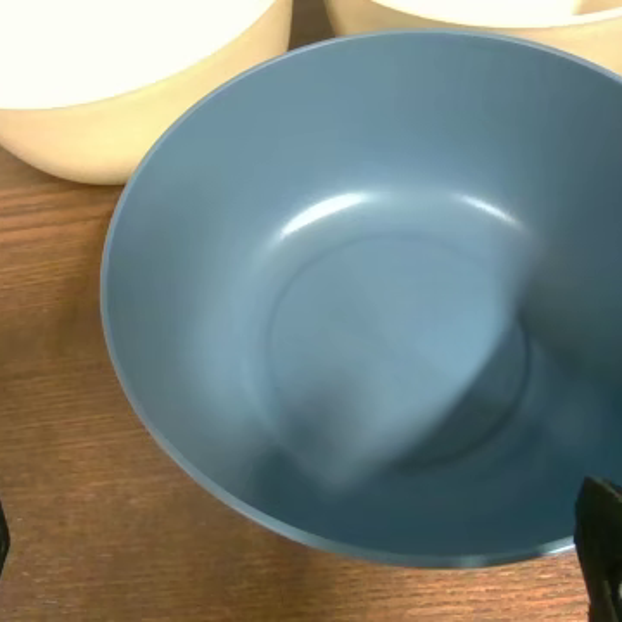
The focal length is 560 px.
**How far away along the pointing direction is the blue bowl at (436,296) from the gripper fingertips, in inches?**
Roughly 4.9in.

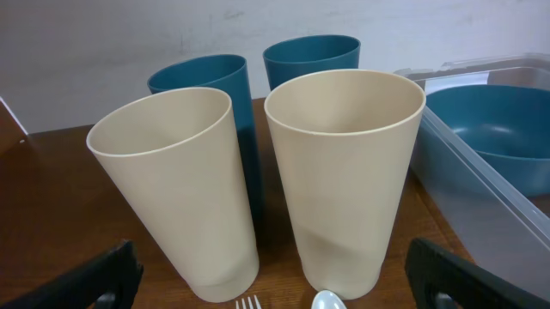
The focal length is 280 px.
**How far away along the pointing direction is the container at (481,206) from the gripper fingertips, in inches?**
Roughly 3.7in.

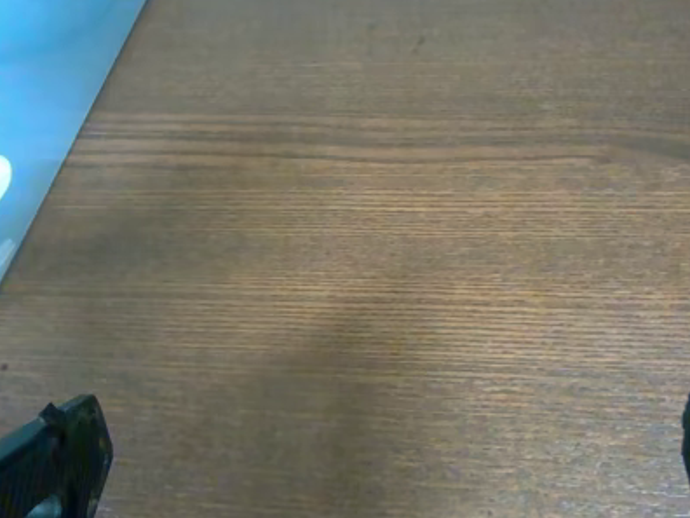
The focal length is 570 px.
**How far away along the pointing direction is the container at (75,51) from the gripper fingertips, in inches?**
Roughly 8.4in.

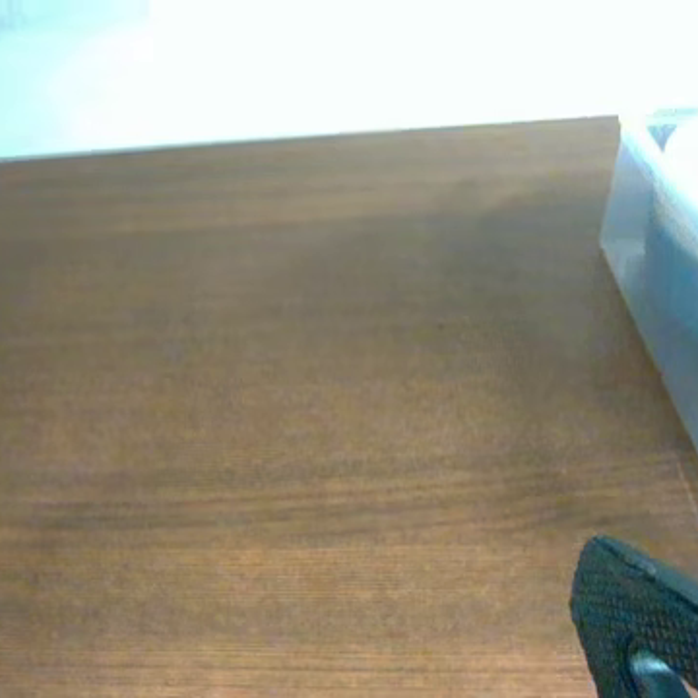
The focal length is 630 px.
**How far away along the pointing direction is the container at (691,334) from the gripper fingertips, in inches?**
Roughly 8.2in.

